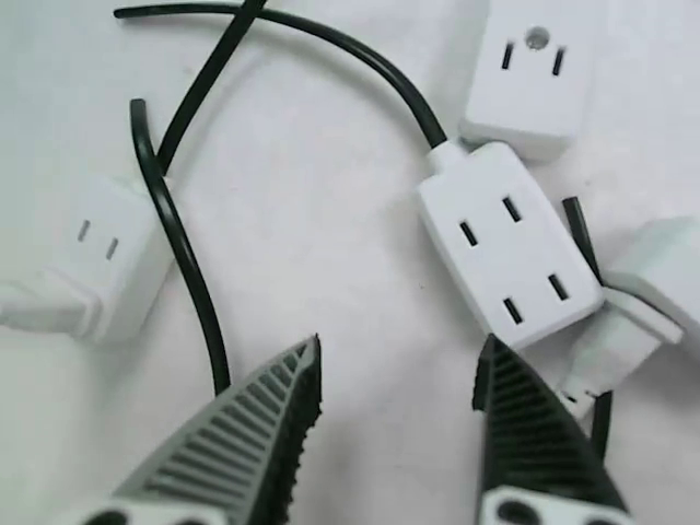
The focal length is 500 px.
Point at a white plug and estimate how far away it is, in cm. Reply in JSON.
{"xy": [634, 317], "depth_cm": 12.1}
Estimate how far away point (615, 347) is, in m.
0.12
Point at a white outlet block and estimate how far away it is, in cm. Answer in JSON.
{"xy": [508, 257], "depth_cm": 13.4}
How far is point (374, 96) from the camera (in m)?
0.17
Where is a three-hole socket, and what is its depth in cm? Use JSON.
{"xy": [533, 72], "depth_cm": 13.4}
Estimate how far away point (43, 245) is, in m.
0.21
